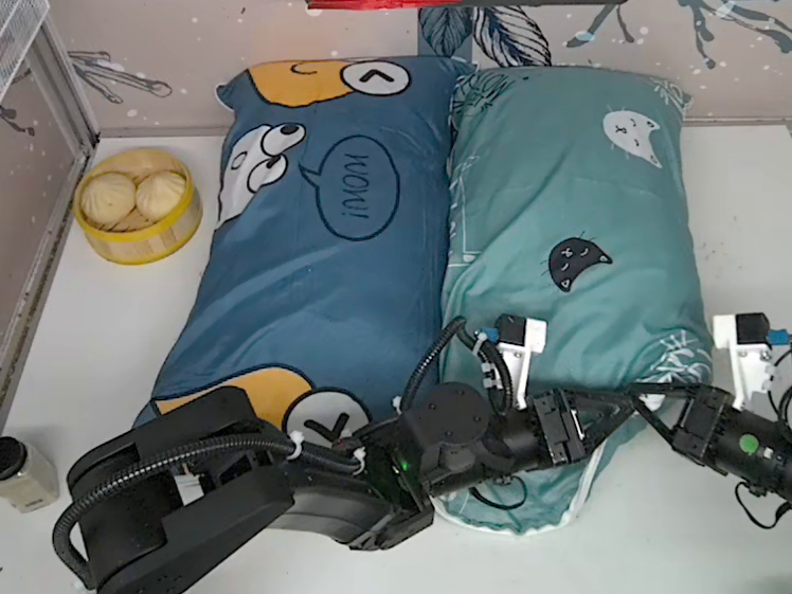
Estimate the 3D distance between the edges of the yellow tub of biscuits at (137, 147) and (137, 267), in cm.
19.5
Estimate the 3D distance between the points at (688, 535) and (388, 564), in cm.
33.0
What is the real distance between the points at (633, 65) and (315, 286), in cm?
63.9
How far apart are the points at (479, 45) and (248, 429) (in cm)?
79.4
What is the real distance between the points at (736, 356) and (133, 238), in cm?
77.1
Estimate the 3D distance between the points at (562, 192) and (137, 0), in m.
0.654
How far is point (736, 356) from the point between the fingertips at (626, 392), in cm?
11.0
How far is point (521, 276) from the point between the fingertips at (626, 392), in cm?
18.0
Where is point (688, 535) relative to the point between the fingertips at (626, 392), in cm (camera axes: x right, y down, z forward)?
9.3, 17.9, 8.9
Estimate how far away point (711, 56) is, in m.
1.199
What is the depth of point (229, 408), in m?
0.511
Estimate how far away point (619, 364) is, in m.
0.800
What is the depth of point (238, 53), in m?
1.166
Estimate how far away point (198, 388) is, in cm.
83.6
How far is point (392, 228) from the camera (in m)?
0.935
